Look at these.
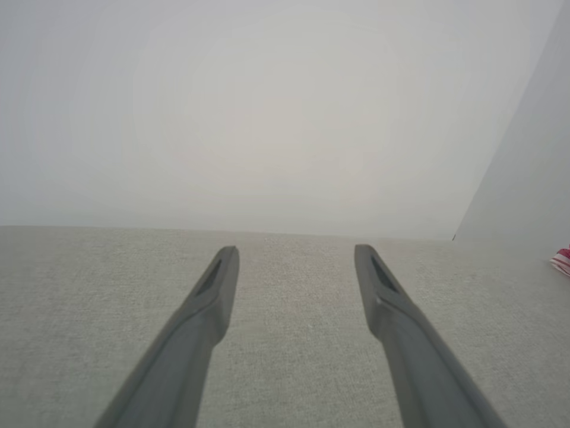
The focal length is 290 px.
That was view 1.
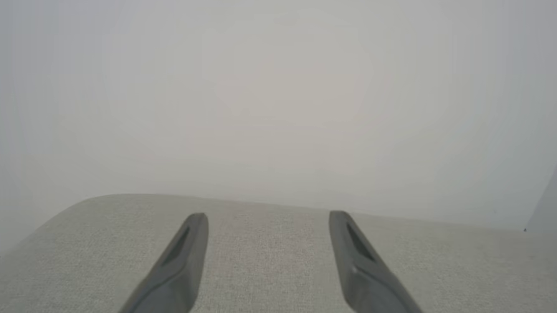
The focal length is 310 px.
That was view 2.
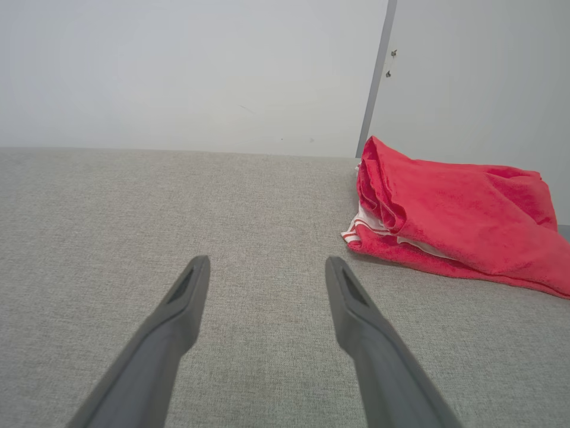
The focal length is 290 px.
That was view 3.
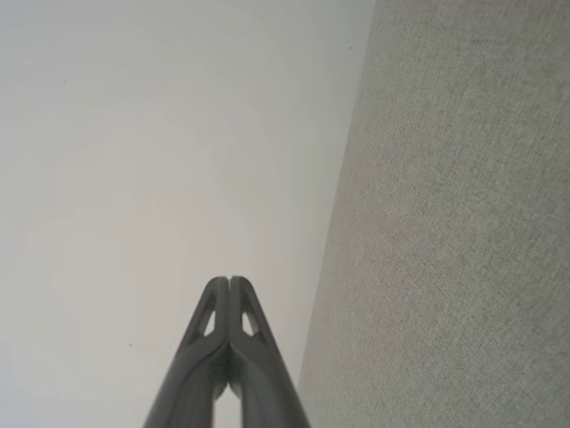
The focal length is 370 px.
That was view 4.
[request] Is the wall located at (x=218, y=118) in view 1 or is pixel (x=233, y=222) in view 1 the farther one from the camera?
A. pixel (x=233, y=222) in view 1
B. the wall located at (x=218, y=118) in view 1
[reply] A.
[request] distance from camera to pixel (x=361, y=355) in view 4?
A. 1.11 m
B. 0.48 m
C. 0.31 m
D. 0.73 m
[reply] C.
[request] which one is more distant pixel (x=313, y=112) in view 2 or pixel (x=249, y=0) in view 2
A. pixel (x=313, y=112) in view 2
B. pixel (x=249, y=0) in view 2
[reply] A.
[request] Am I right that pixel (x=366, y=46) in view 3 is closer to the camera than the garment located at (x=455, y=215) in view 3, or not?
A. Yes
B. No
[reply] B.
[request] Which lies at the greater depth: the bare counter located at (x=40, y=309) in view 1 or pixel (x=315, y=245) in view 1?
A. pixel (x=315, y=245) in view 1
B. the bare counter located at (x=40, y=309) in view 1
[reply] A.
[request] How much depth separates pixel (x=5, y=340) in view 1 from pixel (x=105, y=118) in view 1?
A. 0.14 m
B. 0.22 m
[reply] B.
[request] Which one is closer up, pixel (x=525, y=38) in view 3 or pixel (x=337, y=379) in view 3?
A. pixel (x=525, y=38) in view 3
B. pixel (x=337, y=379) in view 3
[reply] B.
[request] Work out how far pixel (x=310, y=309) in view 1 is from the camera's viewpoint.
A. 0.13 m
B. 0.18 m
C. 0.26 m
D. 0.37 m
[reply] C.
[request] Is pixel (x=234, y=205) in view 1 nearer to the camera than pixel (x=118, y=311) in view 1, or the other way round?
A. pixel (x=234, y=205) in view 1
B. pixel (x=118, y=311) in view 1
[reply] B.
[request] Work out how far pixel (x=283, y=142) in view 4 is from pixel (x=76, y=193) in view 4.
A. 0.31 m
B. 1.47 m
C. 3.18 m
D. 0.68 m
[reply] A.
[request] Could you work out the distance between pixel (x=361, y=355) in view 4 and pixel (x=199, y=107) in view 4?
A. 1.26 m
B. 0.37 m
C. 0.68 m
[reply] B.
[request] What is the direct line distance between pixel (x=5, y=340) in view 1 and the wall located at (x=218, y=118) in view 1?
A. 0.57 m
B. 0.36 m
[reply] B.
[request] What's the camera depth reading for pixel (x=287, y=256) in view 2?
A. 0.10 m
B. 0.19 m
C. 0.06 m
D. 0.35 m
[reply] D.
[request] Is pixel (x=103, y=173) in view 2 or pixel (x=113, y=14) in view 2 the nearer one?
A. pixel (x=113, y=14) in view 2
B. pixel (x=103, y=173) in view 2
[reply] A.
